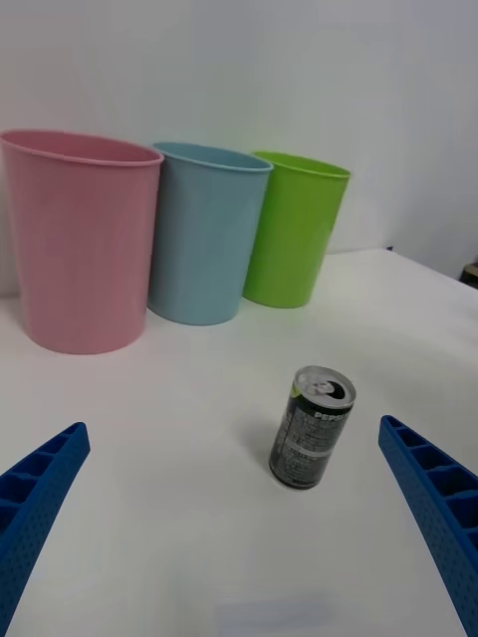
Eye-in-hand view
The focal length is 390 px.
Which is at less depth: the spot at 447,352 or the spot at 410,245?
Answer:
The spot at 447,352
How far into the scene is the spot at 68,552, counting from the camera, in inches?
Answer:
Approx. 10.9 in
The spot at 303,298 to the spot at 339,113, how far, in inches?
Answer:
Approx. 14.3 in
distance camera the spot at 339,113
Report lengths in inches.
Answer:
Approx. 28.8 in
Where along the depth axis is the spot at 154,566, counting from the camera, in inches?
Answer:
Approx. 10.9 in
I'd like the distance from the camera to the spot at 303,298. Report lengths in inches.
Answer:
Approx. 26.5 in
So how far away from us is the spot at 41,384 in this picture, in inches?
Answer:
Approx. 16.6 in
